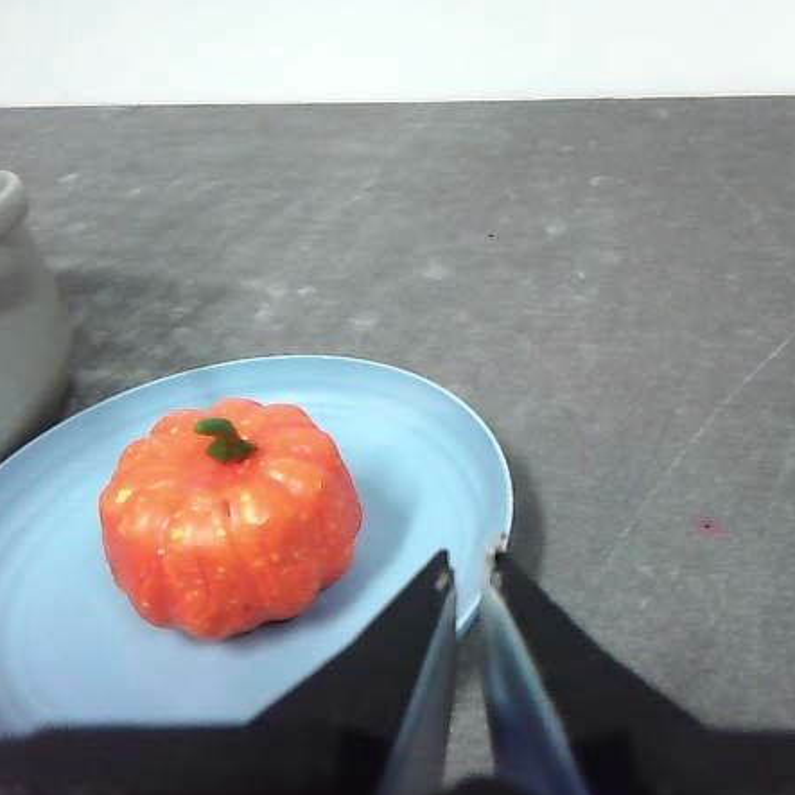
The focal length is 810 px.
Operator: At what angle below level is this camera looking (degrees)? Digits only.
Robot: 35
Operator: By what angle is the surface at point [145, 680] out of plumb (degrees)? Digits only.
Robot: 89
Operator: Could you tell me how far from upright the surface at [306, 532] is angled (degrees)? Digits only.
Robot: 9
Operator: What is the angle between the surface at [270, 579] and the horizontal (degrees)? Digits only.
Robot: 84
